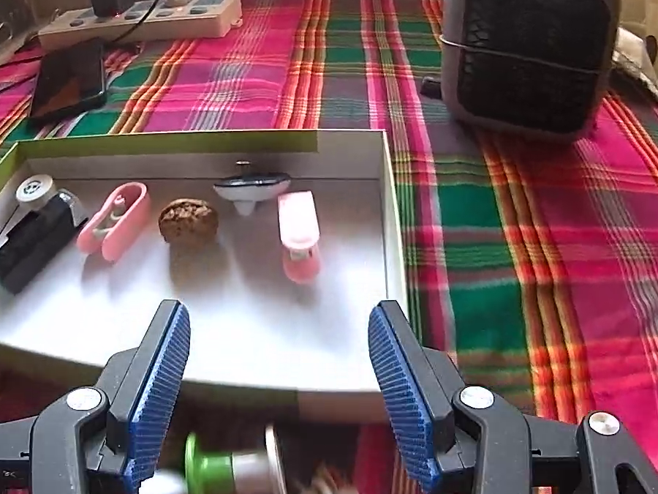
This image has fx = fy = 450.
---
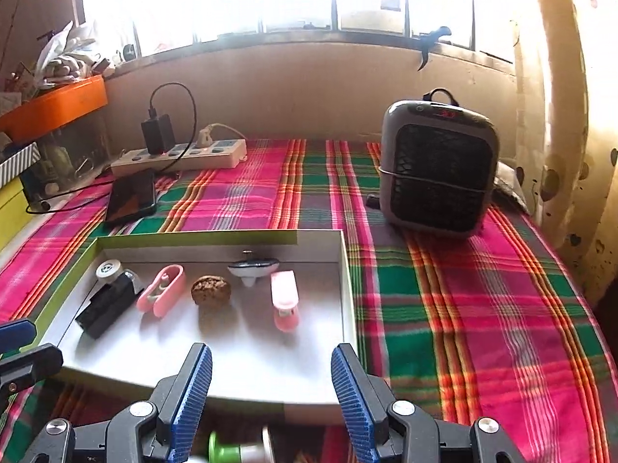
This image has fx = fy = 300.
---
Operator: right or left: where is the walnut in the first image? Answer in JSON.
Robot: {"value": "left"}
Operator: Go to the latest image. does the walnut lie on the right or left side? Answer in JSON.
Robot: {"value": "left"}
